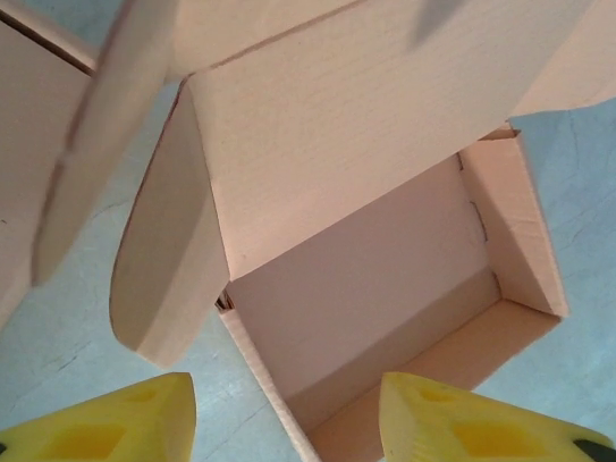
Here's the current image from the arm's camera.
Which is farther away in this picture, the spot at pixel (x=298, y=345) or the spot at pixel (x=137, y=367)?
The spot at pixel (x=298, y=345) is the more distant one.

From the spot at pixel (x=85, y=324), how far is the spot at pixel (x=267, y=308) (inches)?
I get 3.1 inches.

depth of the spot at pixel (x=465, y=229)
I need it in inches.
Somewhere near 10.0 inches.

